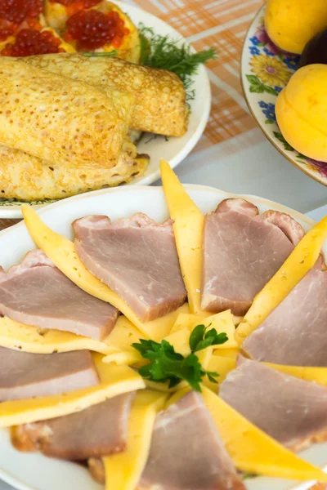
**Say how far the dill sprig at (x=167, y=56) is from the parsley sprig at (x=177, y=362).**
Approx. 33.4 centimeters

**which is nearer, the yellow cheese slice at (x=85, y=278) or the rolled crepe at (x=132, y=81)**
The yellow cheese slice

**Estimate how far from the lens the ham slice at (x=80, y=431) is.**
Approx. 53.9 centimeters

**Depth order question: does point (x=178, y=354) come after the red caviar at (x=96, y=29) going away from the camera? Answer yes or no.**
No

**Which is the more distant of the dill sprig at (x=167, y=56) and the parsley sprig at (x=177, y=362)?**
The dill sprig

